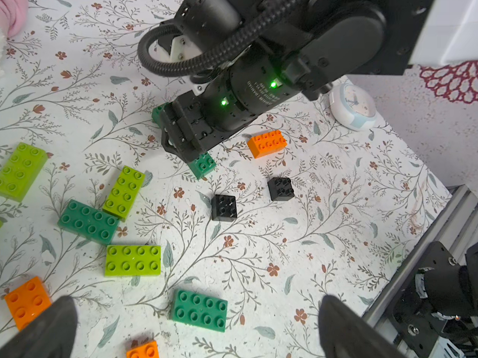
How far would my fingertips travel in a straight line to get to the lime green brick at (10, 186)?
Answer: about 11.8 inches
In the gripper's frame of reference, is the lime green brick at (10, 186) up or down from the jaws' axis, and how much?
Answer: 2.7 inches down
